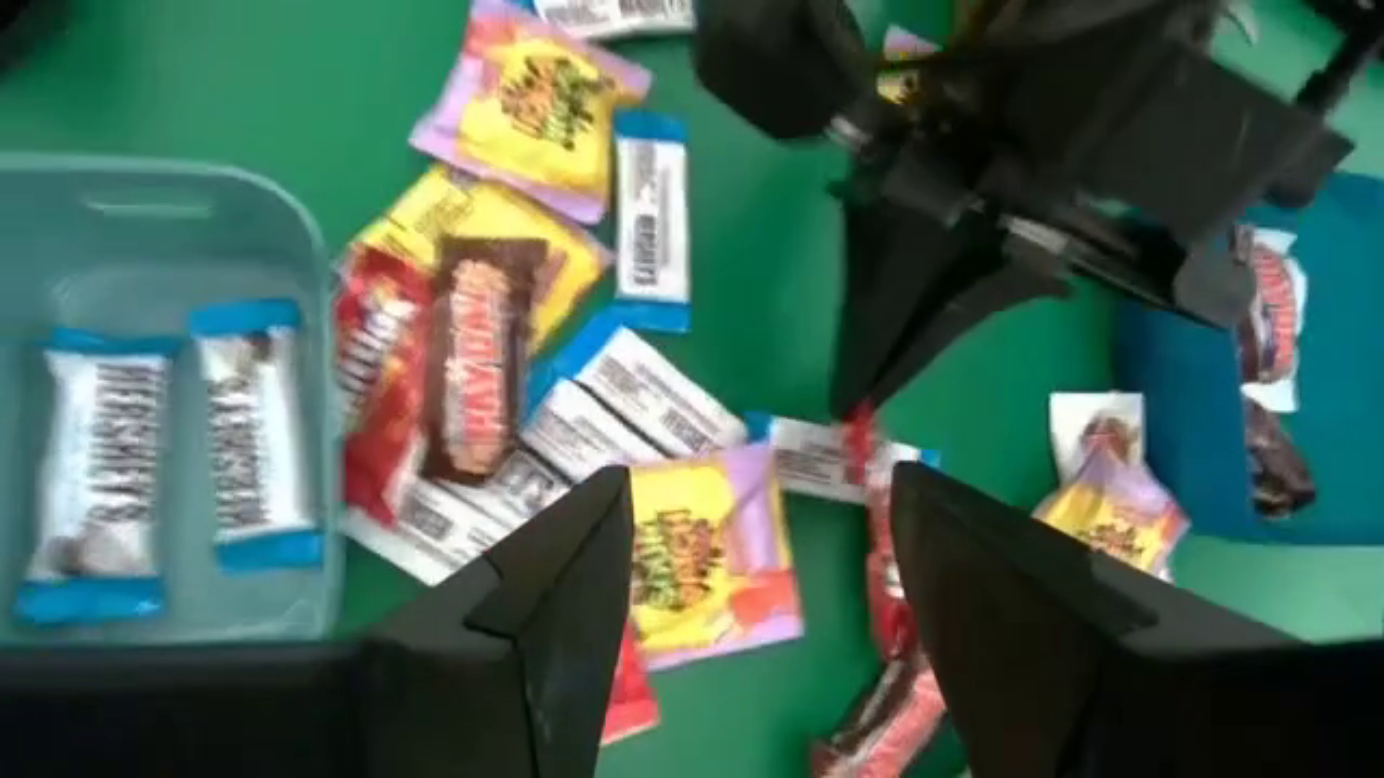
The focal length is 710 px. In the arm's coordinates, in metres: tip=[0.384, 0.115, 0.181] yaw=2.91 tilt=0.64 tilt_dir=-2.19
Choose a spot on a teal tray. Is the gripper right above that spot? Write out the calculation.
Teal tray: pixel (141, 238)
Where the gripper would land: (595, 534)
Gap right in the picture ≈ -0.155 m
Gap up in the picture ≈ 0.092 m
Picture right, in the arm's axes = (cos(yaw), sin(yaw)) = (cos(2.91), sin(2.91)) = (-0.973, 0.230)
Picture up, in the arm's axes = (-sin(yaw), cos(yaw)) = (-0.230, -0.973)
Move = gap right * picture right + gap up * picture up = -0.155 * (-0.973, 0.230) + 0.092 * (-0.230, -0.973) = (0.130, -0.125) m
New position = tip + move = (0.384, 0.115) + (0.130, -0.125) = (0.514, -0.010) m
Distance to move = sqrt(0.130^2 + (-0.125)^2) = 0.180 m
Lined up (within 0.02 m)? 0.180 >= 0.02, so no
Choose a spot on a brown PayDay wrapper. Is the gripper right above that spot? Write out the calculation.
Brown PayDay wrapper: pixel (478, 355)
Where the gripper would land: (595, 534)
Gap right in the picture ≈ -0.047 m
Gap up in the picture ≈ 0.060 m
Picture right, in the arm's axes = (cos(yaw), sin(yaw)) = (cos(2.91), sin(2.91)) = (-0.973, 0.230)
Picture up, in the arm's axes = (-sin(yaw), cos(yaw)) = (-0.230, -0.973)
Move = gap right * picture right + gap up * picture up = -0.047 * (-0.973, 0.230) + 0.060 * (-0.230, -0.973) = (0.032, -0.069) m
New position = tip + move = (0.384, 0.115) + (0.032, -0.069) = (0.416, 0.046) m
Distance to move = sqrt(0.032^2 + (-0.069)^2) = 0.076 m
Lined up (within 0.02 m)? 0.076 >= 0.02, so no
